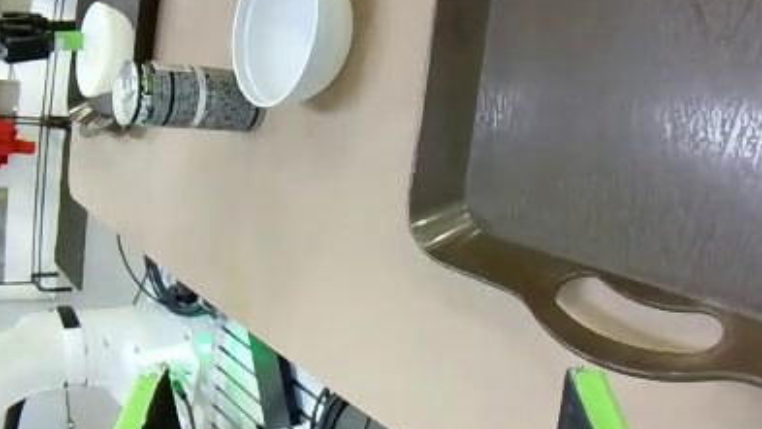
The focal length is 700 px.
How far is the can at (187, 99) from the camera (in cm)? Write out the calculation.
Actual span ≈ 4.7 cm
Edge pixels: (186, 126), (190, 66)
Span in the image = sqrt((190 - 186)^2 + (126 - 66)^2) = 60 px
Distance from the camera = focal length * actual span / span in the image = 700 * 4.7 / 60 = 54.8 cm
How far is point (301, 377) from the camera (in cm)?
79.8
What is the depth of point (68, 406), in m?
4.113
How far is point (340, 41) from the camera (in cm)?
45.7
